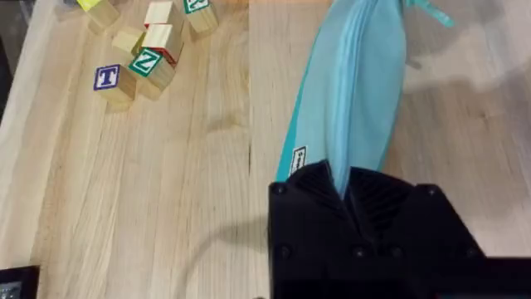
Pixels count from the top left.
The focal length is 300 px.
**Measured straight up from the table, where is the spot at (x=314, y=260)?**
About 179 mm

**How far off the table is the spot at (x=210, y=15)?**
About 19 mm

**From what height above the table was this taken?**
About 272 mm

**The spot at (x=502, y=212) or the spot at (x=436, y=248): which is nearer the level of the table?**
The spot at (x=502, y=212)

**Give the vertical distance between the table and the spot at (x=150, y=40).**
About 32 mm

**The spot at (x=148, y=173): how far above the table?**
About 0 mm

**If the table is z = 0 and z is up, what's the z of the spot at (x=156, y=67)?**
About 28 mm

